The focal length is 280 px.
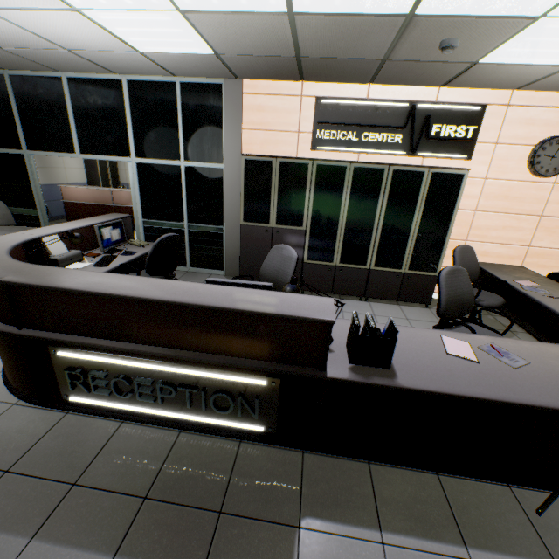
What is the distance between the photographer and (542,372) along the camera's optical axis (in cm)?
205

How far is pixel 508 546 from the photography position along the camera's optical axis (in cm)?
170

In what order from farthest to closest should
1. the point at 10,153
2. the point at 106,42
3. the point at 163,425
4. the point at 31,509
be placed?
the point at 10,153, the point at 106,42, the point at 163,425, the point at 31,509

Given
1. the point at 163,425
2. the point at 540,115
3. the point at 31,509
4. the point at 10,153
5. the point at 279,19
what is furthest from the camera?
the point at 10,153

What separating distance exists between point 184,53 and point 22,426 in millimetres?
4286

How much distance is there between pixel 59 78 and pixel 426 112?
5.98 metres

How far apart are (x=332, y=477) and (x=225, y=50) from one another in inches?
174

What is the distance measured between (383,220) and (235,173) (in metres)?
2.60

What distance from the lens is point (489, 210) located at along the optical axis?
15.0 feet

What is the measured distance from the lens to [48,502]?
5.75 feet

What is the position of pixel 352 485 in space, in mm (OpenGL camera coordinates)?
(514, -1451, -1972)

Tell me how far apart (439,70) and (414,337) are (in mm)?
3330

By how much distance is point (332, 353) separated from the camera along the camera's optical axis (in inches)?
82.7

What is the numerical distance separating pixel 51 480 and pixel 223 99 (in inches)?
198

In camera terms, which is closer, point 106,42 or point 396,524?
point 396,524

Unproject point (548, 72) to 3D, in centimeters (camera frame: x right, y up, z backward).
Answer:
(316, 242, -327)

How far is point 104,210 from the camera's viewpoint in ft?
27.0

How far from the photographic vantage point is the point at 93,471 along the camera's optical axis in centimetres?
195

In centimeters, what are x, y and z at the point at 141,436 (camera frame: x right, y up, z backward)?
(-109, -124, -221)

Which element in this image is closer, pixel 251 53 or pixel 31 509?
pixel 31 509

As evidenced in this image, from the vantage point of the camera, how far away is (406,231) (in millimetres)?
4324

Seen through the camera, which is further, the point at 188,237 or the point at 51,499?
the point at 188,237

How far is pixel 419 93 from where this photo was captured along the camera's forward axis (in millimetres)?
4137
